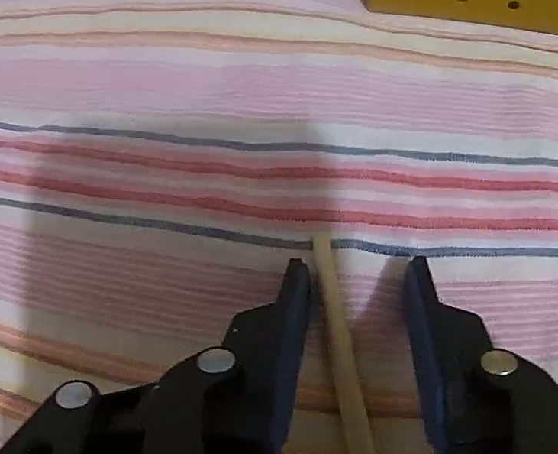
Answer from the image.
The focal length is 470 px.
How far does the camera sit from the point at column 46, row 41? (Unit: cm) 17.4 cm
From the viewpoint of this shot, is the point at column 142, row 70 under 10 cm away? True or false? false
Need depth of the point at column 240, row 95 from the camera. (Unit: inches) 6.1 in
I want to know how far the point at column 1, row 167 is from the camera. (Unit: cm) 14.8 cm
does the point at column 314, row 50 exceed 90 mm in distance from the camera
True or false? true
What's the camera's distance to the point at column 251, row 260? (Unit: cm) 13.0 cm
